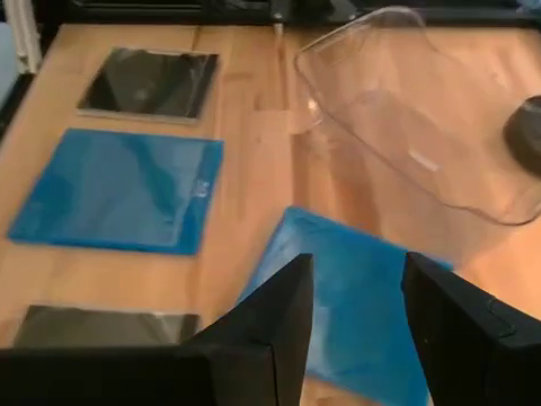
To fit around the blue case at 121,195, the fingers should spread 18.2 centimetres.
